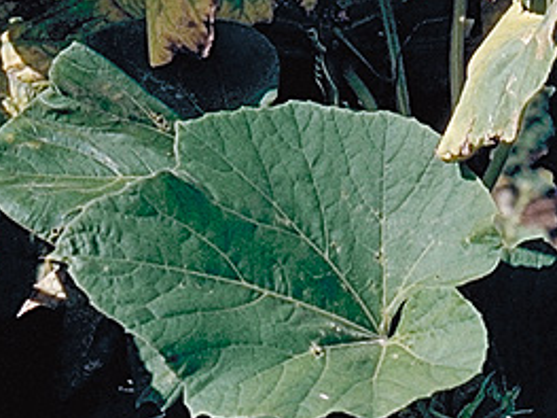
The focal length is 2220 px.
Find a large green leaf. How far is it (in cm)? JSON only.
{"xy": [297, 262], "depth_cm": 128.1}
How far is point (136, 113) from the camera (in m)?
1.400
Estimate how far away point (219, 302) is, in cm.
125.1
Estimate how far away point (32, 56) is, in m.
1.413
